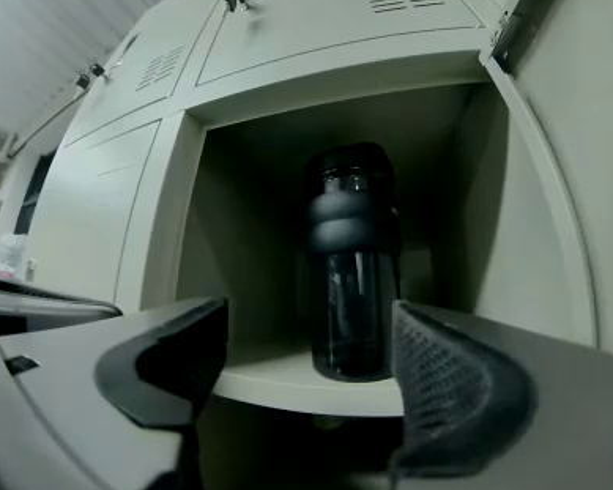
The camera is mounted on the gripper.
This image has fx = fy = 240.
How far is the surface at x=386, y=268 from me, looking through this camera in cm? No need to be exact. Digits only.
19
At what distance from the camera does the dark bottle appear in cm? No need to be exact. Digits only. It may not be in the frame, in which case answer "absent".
19
